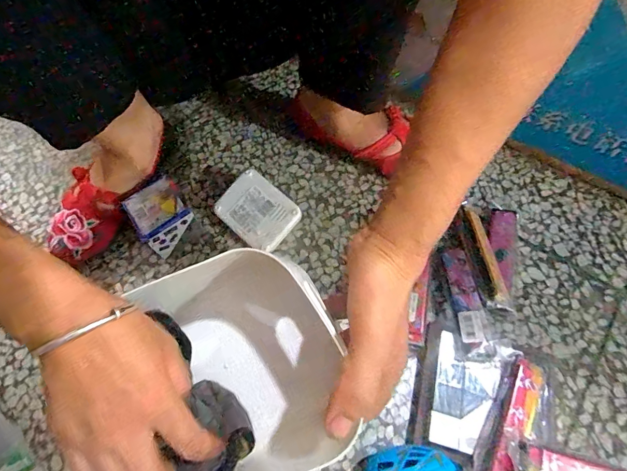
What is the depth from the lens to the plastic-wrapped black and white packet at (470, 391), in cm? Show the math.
Edge pixels: (498, 344), (457, 459)
True size parallel to the image plane ≈ 11.3 cm
Apparent size = √((498 - 457)² + (459 - 344)²) = 122 px
Focal length ≈ 380 px
Distance = focal length · true size / apparent size = 380 · 11.3 / 122 = 35.2 cm
